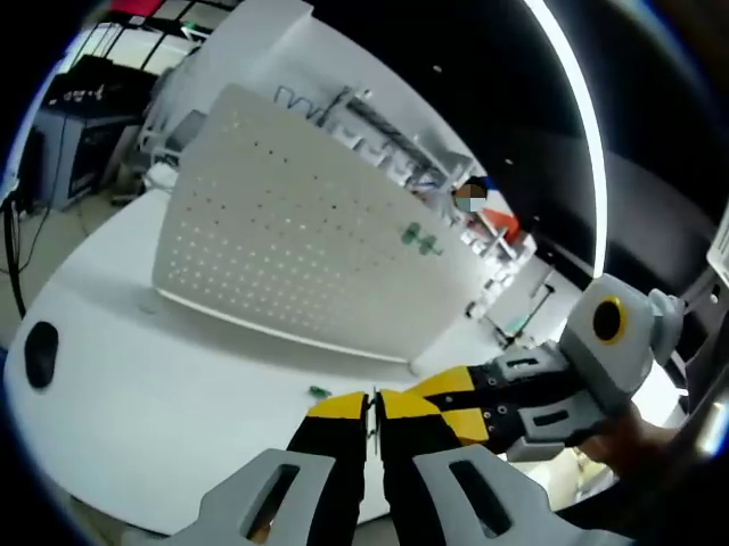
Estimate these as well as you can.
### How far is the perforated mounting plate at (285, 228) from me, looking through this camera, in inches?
It's 14.0in away.

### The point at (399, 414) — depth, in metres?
It's about 0.075m away.

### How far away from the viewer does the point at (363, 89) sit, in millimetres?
Roughly 1740mm.

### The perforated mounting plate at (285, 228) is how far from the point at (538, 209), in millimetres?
Roughly 4143mm in a straight line.

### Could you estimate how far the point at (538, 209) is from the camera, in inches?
Approximately 122.8in.

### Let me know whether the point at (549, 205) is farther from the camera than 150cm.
yes

